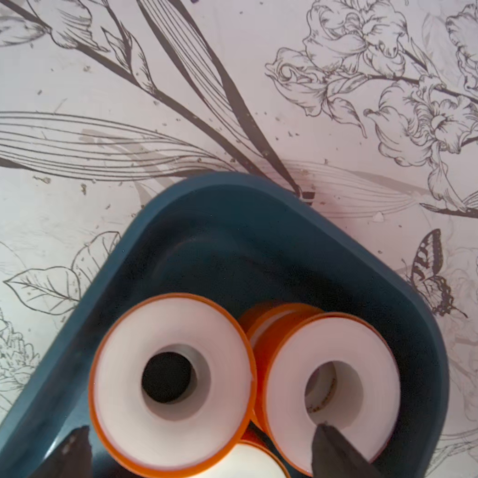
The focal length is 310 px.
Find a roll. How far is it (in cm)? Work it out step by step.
Position in the image: (166, 441)
Edge pixels: (89, 386), (255, 386)
Size in the image = 255 - 89 = 166 px
True size: about 7.2 cm
Distance from the camera = focal length * true size / size in the image = 310 * 7.2 / 166 = 13.4 cm
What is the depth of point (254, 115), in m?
0.207
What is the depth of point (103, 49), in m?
0.190
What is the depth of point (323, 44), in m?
0.220
